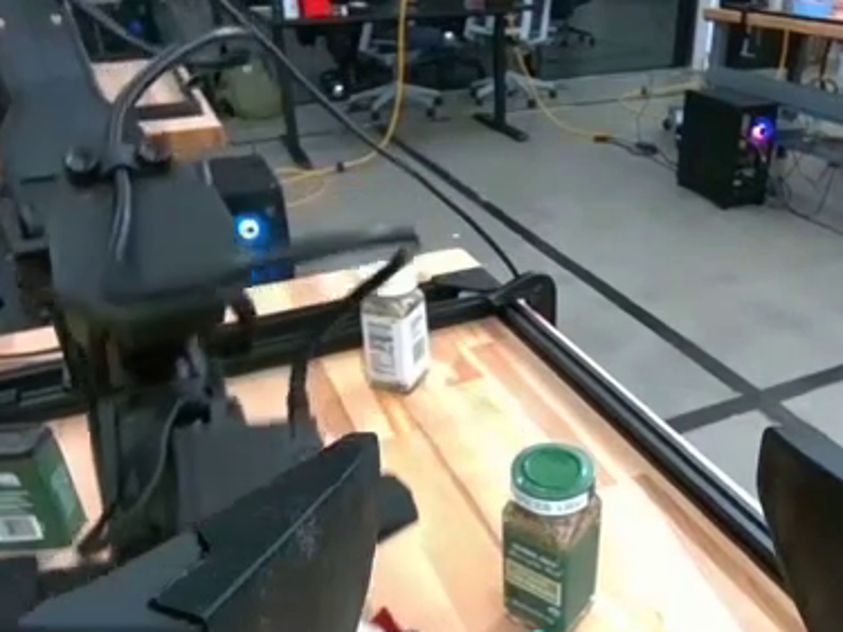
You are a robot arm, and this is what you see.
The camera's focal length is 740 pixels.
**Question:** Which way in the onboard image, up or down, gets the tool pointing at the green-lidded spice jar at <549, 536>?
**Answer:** down

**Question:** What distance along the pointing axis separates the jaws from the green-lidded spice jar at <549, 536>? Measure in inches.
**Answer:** roughly 8.9 inches

